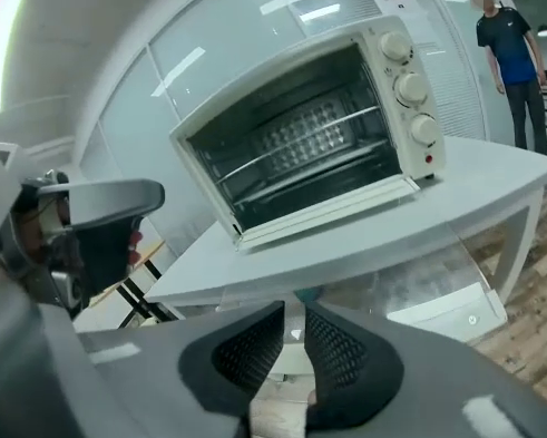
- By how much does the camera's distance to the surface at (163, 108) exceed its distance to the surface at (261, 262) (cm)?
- 85.9 centimetres
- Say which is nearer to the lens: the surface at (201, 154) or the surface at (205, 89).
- the surface at (201, 154)
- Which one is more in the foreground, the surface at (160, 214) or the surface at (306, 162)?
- the surface at (306, 162)
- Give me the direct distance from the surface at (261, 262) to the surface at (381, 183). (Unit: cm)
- 23.9 centimetres
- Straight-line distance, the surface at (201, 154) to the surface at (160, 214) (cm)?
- 176.1 centimetres
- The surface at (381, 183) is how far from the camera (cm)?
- 23.2 centimetres
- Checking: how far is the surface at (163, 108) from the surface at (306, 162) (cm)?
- 144.5 centimetres
